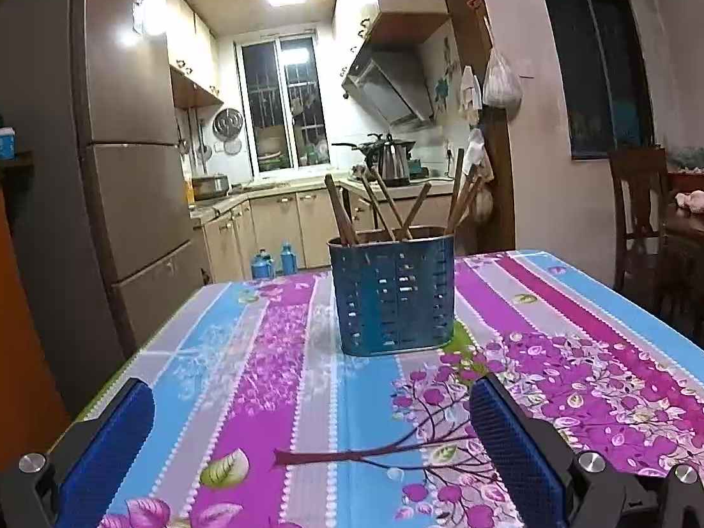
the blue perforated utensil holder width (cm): 14.5
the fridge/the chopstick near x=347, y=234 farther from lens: fridge
